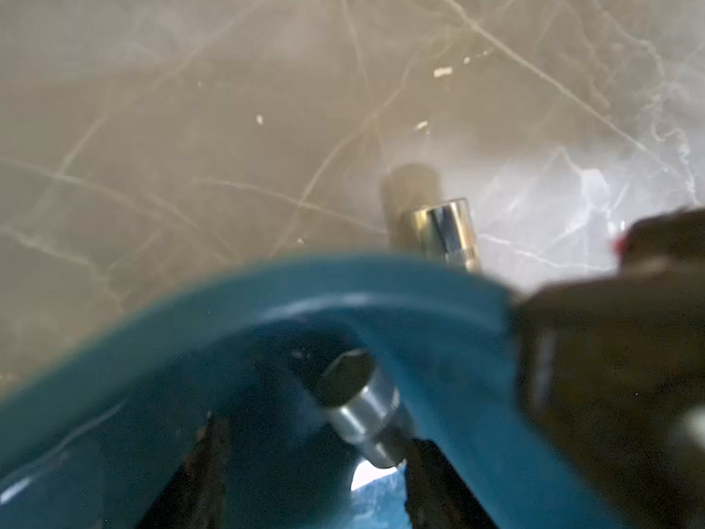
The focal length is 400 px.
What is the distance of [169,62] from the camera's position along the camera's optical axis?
92 millimetres

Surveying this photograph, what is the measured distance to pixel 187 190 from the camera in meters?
0.095

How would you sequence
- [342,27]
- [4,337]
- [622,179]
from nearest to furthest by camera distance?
[4,337], [342,27], [622,179]

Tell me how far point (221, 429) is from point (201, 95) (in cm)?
7.7

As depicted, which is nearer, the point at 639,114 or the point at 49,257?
the point at 49,257

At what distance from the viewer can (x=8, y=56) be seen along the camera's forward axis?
8.0 centimetres

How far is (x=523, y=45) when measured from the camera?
126 millimetres

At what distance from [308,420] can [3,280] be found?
81mm

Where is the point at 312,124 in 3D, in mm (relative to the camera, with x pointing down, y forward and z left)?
(-35, 104, 11)

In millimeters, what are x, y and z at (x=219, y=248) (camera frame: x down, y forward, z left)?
(-4, 98, 34)

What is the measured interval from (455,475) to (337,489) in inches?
1.67

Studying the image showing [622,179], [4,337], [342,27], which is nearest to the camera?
[4,337]

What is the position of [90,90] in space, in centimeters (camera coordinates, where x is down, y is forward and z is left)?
(-3.9, 8.6, 6.3)

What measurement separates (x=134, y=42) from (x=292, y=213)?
5.5 centimetres

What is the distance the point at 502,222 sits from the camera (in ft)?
0.410

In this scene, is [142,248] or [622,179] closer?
[142,248]

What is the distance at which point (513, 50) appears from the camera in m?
0.125

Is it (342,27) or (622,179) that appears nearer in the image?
(342,27)

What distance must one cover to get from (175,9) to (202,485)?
0.102m

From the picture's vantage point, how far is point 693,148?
0.150 meters

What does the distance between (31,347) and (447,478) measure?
3.69 inches

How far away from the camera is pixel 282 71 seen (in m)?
0.101

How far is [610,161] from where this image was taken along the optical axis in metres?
0.138
